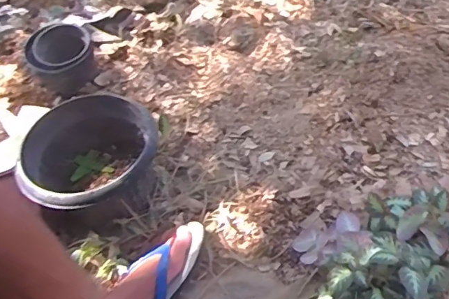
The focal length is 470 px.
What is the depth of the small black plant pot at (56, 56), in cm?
114.7
